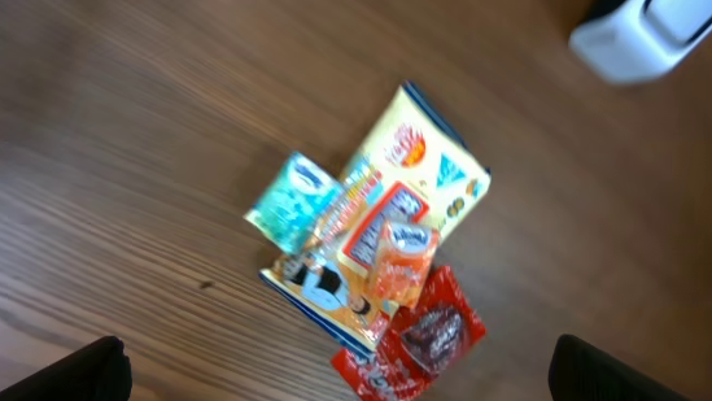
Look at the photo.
Query: Depth reading at the surface at 682,87?
Result: About 19.3 inches.
Query: The surface at 675,183 and the surface at 498,174: which is further from the camera?
Result: The surface at 675,183.
Query: Say which is more distant from the camera: the surface at 483,255 or the surface at 676,362.
Result: The surface at 676,362.
Query: Let me know the depth of the surface at 477,343.
Result: About 19.4 inches.
